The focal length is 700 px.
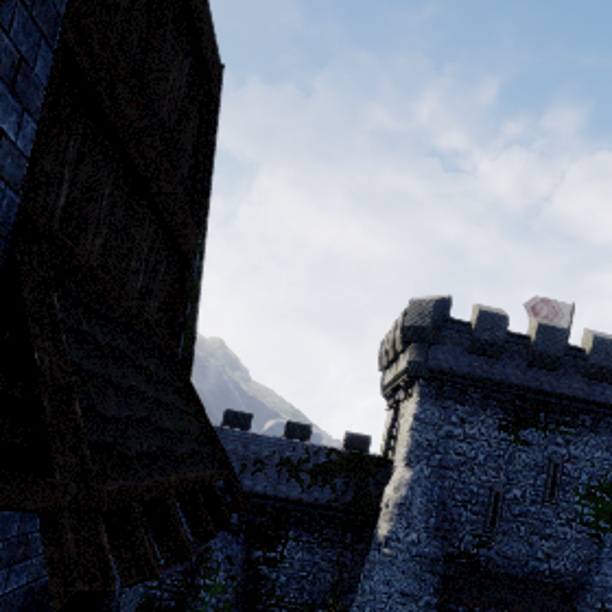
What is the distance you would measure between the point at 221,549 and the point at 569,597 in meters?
14.7

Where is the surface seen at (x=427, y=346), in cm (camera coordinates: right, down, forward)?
(505, 178, 2822)

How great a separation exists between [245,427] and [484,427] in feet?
40.5

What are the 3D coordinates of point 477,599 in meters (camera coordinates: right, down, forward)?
(6.80, 11.76, 25.70)

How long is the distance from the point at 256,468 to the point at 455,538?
9.08 m

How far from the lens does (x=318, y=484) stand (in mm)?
30124

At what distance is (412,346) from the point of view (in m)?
28.8

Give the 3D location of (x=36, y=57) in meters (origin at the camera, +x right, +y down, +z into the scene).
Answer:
(-1.22, -1.12, 3.85)

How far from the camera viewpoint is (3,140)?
3.64 meters

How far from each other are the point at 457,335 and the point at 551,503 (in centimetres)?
818

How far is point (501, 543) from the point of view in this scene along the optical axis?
2703cm

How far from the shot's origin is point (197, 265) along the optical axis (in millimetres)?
8633

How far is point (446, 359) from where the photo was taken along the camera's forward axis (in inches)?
1112

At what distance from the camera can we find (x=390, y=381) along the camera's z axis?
3481 cm

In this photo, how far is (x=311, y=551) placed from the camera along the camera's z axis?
29948 millimetres

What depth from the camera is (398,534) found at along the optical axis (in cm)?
2659
